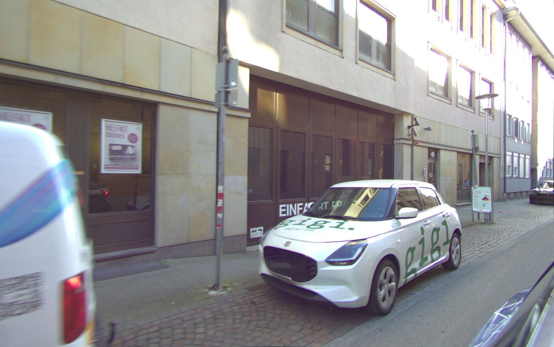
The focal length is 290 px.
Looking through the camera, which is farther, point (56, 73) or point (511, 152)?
point (511, 152)

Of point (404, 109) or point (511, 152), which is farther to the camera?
point (511, 152)

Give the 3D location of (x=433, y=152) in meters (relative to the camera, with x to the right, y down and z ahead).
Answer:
(7.05, -0.73, 12.62)

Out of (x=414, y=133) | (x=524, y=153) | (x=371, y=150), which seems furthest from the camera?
(x=524, y=153)

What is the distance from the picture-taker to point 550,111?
25.8 metres

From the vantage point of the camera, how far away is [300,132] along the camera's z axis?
8132 millimetres

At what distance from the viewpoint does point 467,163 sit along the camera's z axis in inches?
597

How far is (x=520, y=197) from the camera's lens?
66.6 ft

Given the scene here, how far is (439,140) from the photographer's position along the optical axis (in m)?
12.8

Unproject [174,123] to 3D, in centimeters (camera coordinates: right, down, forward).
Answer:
(-187, -85, 541)

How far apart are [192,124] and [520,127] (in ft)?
79.7

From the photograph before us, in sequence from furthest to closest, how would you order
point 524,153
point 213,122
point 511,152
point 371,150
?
point 524,153, point 511,152, point 371,150, point 213,122

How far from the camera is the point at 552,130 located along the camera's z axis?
2658cm

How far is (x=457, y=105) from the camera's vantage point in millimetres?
14007

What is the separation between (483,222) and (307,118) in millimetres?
7390

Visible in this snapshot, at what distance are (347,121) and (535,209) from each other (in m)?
11.5

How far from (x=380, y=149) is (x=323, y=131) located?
3.22m

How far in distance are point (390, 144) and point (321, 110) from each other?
420 centimetres

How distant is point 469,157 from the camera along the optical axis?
15.8 meters

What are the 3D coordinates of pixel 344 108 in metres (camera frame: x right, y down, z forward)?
(2.33, -1.96, 9.37)

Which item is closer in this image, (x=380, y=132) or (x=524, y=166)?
(x=380, y=132)

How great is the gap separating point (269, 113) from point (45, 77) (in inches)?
181

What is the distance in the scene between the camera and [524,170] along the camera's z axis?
68.5 feet
